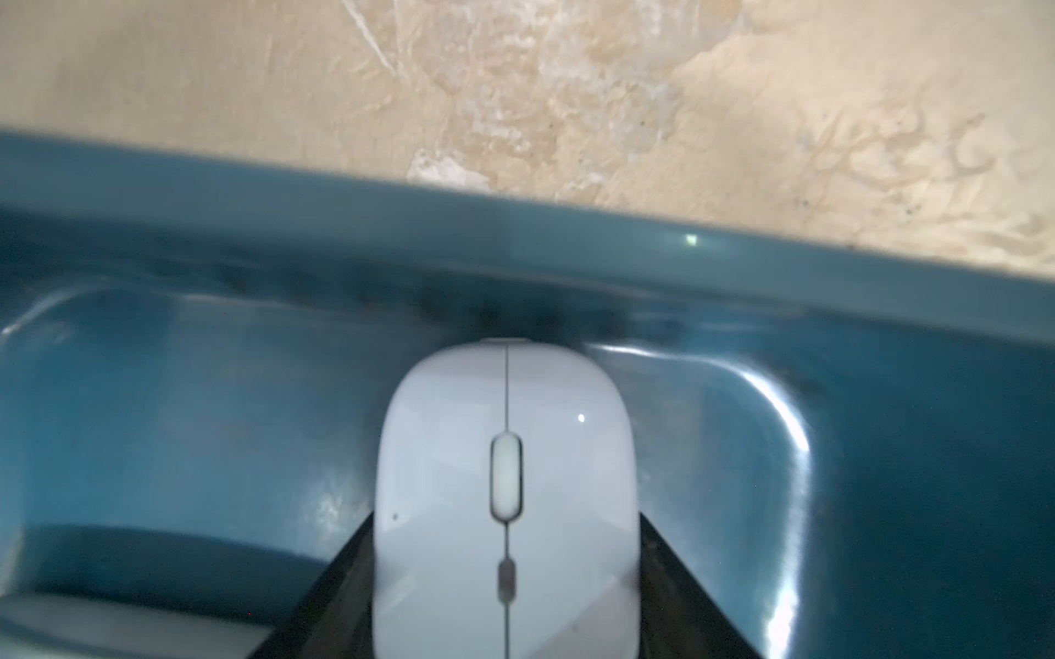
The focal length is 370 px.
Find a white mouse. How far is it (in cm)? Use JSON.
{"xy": [507, 534], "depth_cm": 6.8}
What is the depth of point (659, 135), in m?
0.09
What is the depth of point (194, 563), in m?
0.09
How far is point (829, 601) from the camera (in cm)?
9.2
